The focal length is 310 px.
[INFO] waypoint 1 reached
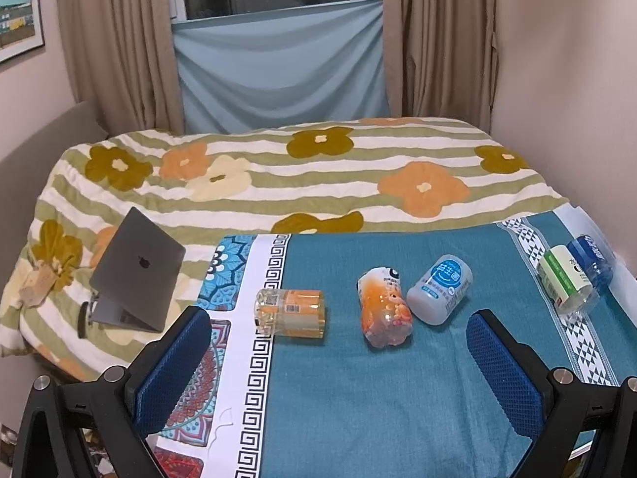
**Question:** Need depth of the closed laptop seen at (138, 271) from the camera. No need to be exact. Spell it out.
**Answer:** sixty centimetres

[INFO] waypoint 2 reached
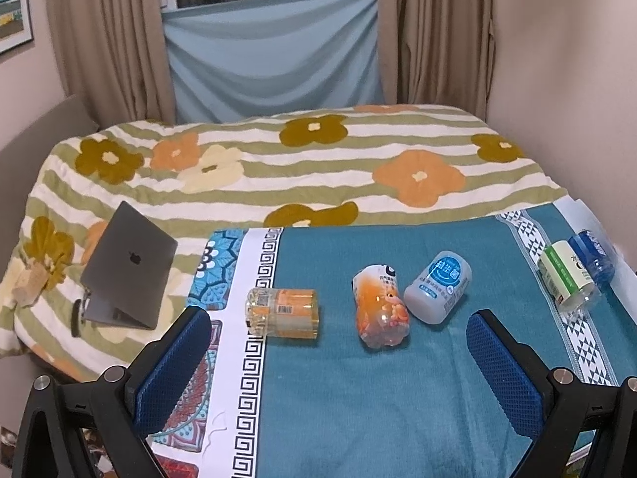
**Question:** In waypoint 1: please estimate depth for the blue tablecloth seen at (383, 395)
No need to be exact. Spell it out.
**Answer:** thirty centimetres

